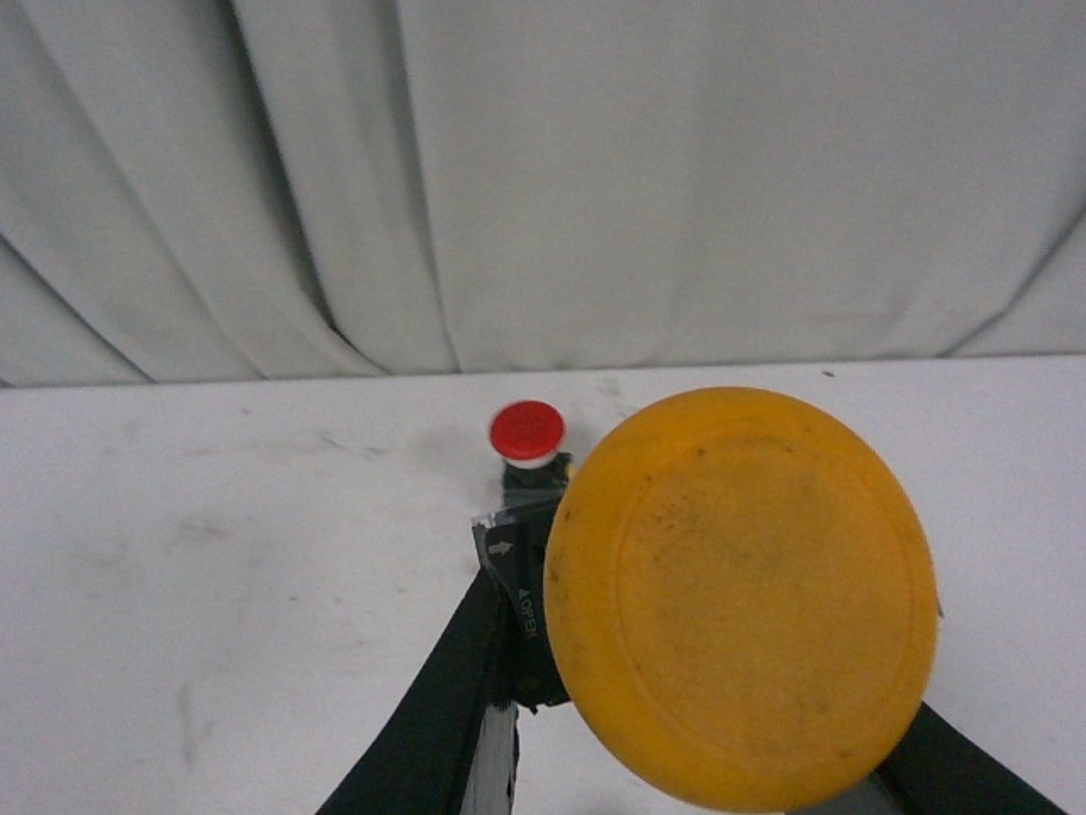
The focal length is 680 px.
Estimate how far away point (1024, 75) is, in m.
0.292
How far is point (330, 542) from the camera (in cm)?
39.5
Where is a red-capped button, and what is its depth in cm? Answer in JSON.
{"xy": [530, 428], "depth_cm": 34.3}
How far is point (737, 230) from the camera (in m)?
0.362
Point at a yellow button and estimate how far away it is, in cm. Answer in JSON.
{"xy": [740, 584], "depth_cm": 6.4}
